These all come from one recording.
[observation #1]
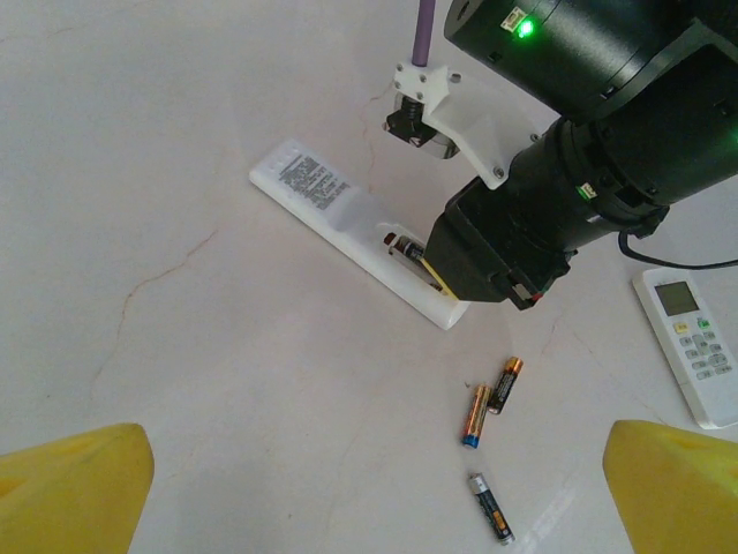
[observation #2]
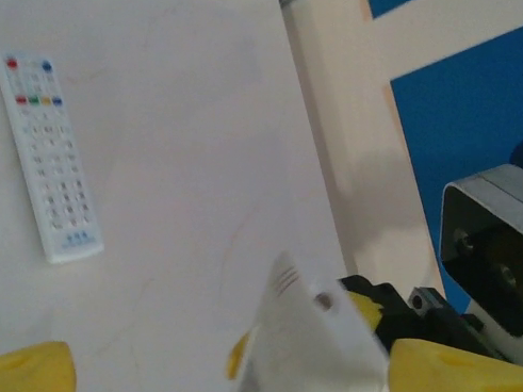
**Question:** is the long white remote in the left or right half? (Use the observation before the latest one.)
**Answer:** right

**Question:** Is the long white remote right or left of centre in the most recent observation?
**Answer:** left

